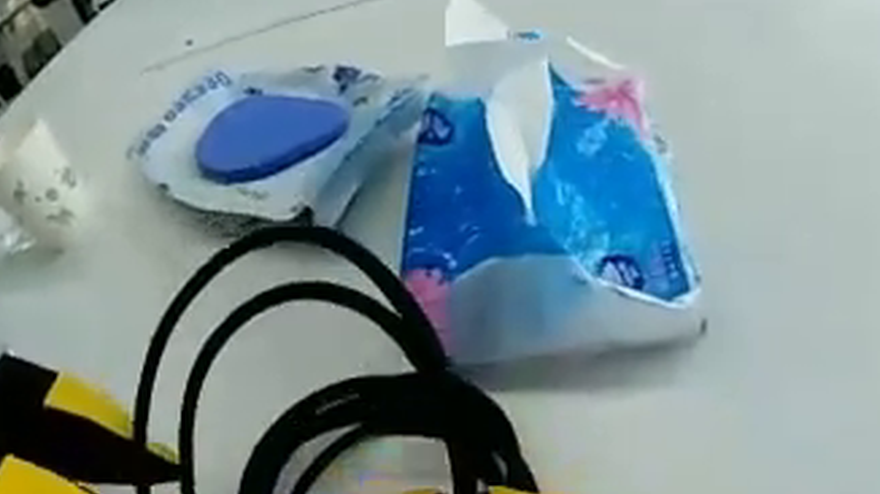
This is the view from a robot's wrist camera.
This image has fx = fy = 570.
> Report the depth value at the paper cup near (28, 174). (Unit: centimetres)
30.1 centimetres
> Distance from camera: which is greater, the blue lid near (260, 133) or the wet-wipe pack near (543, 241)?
the blue lid
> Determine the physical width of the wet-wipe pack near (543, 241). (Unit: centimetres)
10.6 centimetres
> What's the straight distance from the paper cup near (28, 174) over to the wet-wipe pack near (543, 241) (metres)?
0.335 metres
